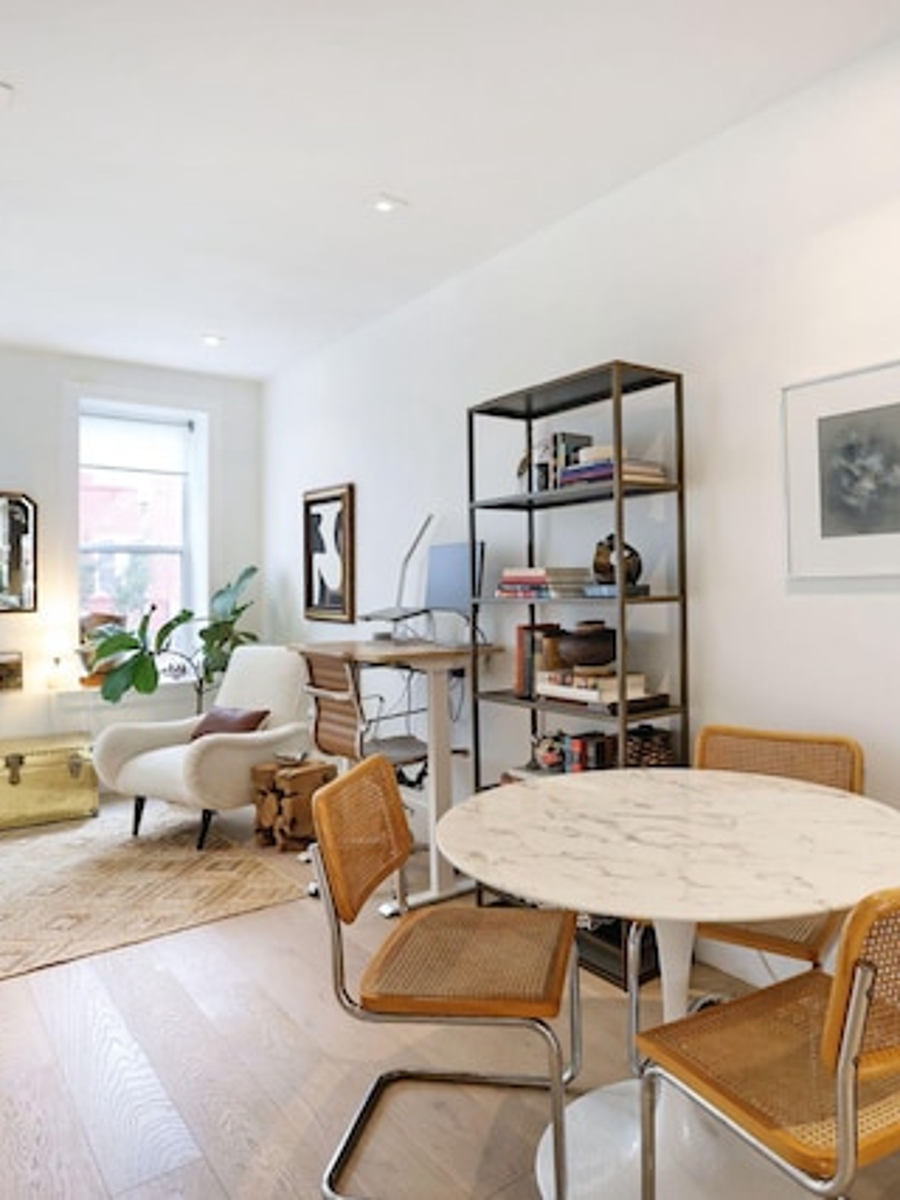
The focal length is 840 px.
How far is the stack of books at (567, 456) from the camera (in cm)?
296.9
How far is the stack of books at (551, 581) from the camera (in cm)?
292.2
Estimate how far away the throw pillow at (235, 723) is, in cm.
426.0
